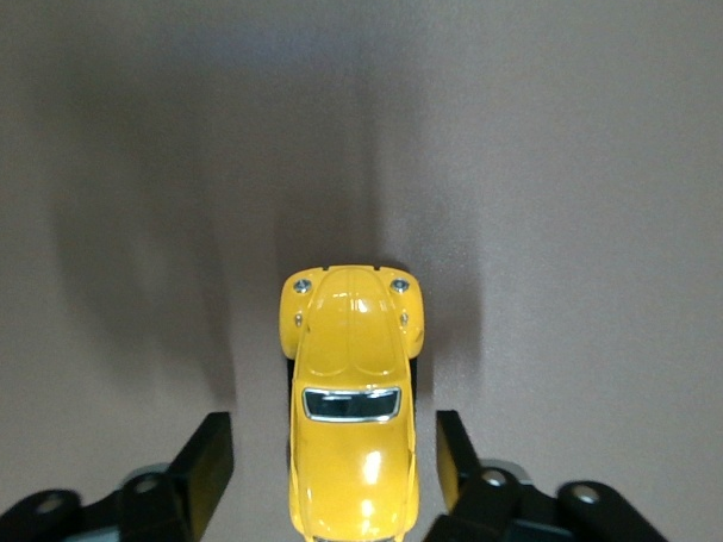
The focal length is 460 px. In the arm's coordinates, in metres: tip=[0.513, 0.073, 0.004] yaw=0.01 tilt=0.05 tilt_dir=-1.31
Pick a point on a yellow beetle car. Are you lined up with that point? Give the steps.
Yellow beetle car: pixel (350, 318)
Where the gripper would land: (334, 425)
Gap right in the image ≈ 0.006 m
Gap up in the image ≈ 0.047 m
Image right, in the arm's axes = (cos(yaw), sin(yaw)) = (cos(0.01), sin(0.01)) = (1.000, 0.010)
Image up, in the arm's axes = (-sin(yaw), cos(yaw)) = (-0.010, 1.000)
Move = gap right * image right + gap up * image up = 0.006 * (1.000, 0.010) + 0.047 * (-0.010, 1.000) = (0.006, 0.047) m
Goal = tip + move = (0.513, 0.073) + (0.006, 0.047) = (0.519, 0.120) m
Length of the move = sqrt(0.006^2 + 0.047^2) = 0.047 m
Lined up (within 0.02 m)? 0.047 >= 0.02, so no
